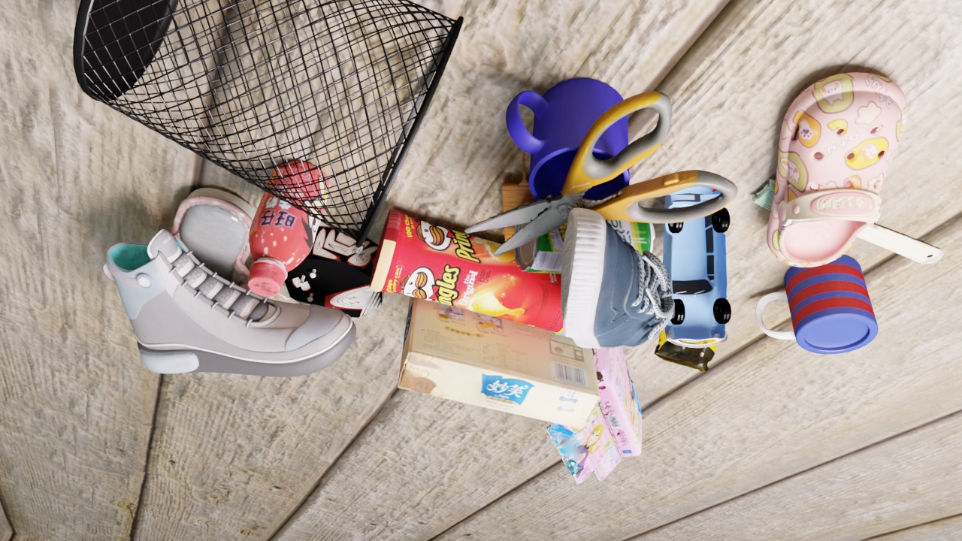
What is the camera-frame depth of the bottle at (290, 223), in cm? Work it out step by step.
Edge pixels: (307, 161), (262, 296)
True span across the line of sight ≈ 13.7 cm
Span in the image = √((307 - 262)² + (296 - 161)²) = 142 px
Focal length ≈ 690 px
Depth = focal length × true span / span in the image = 690 × 13.7 / 142 = 66.6 cm
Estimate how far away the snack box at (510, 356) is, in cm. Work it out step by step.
Edge pixels: (403, 343), (598, 390)
True span across the line of sight ≈ 22.2 cm
Span in the image = √((598 - 403)² + (390 - 343)²) = 201 px
Depth = focal length × true span / span in the image = 690 × 22.2 / 201 = 76.2 cm
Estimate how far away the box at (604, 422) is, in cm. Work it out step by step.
Edge pixels: (597, 348), (598, 480)
True span across the line of sight ≈ 17.0 cm
Span in the image = √((598 - 597)² + (480 - 348)²) = 132 px
Depth = focal length × true span / span in the image = 690 × 17.0 / 132 = 88.9 cm
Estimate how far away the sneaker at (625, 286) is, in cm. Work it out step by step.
Edge pixels: (589, 208), (589, 347)
True span across the line of sight ≈ 11.5 cm
Span in the image = 347 - 208 = 139 px
Depth = focal length × true span / span in the image = 690 × 11.5 / 139 = 57.1 cm
